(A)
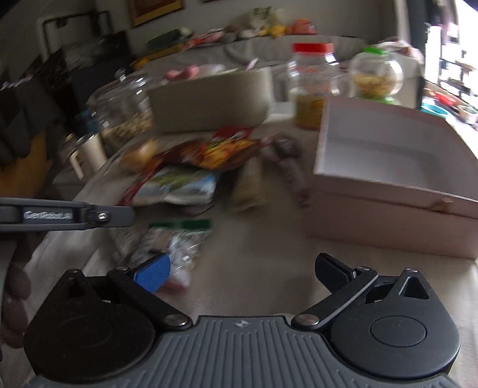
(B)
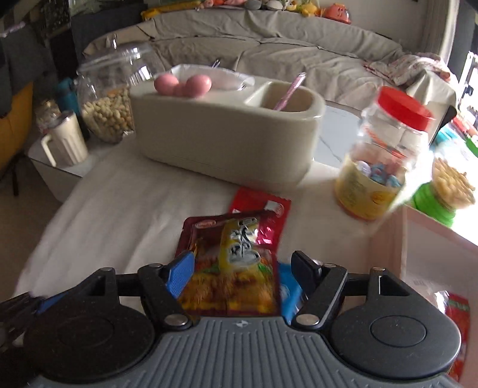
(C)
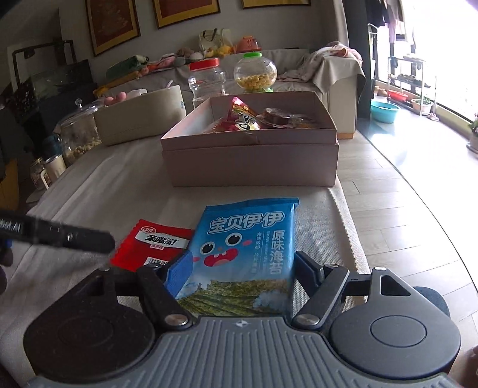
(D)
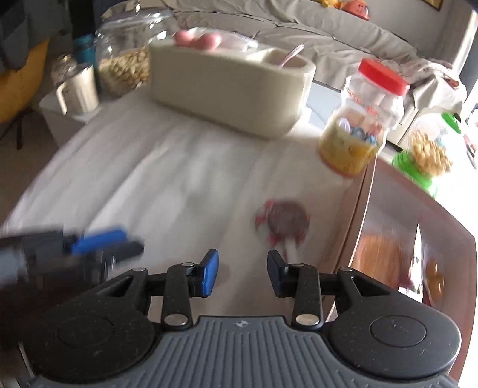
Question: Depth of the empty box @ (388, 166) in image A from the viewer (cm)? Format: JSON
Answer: {"answer_cm": 24.2}

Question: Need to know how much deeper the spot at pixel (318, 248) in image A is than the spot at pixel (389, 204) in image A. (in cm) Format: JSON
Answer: {"answer_cm": 4.3}

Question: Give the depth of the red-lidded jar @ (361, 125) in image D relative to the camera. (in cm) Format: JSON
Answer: {"answer_cm": 22.4}

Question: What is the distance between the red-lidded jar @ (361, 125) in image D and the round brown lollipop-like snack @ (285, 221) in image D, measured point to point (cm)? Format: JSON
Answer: {"answer_cm": 14.6}

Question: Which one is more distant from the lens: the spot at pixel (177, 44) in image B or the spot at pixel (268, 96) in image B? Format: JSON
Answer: {"answer": "spot at pixel (177, 44) in image B"}

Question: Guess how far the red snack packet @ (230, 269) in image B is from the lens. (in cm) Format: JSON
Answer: {"answer_cm": 17.1}

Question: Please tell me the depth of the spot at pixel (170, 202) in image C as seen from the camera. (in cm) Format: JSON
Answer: {"answer_cm": 25.2}

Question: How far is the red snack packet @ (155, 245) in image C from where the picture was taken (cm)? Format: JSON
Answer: {"answer_cm": 18.6}

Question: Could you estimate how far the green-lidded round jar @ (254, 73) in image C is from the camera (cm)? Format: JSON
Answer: {"answer_cm": 38.0}

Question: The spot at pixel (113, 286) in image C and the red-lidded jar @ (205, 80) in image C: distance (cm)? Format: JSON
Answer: {"answer_cm": 43.8}

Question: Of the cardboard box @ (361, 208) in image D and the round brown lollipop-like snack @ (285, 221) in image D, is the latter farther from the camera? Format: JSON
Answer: {"answer": true}

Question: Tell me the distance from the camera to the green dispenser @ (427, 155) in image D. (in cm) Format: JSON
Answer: {"answer_cm": 19.5}

